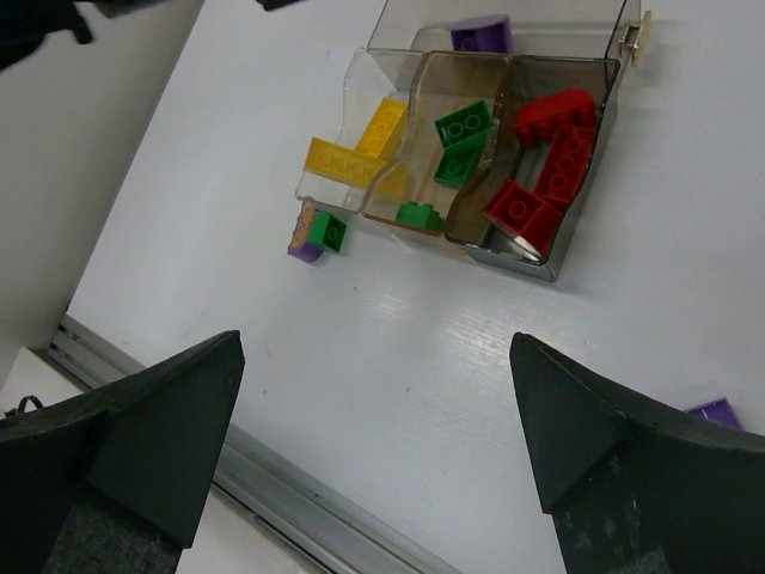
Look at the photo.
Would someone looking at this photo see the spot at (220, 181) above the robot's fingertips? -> Yes.
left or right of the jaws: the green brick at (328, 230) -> It's left for the green brick at (328, 230).
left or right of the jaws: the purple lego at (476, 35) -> It's right for the purple lego at (476, 35).
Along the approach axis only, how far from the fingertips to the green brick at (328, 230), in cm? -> Something like 25.3 centimeters.
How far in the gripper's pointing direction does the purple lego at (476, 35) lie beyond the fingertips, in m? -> Close to 0.345 meters.
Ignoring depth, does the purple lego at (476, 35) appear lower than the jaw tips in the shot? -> No.
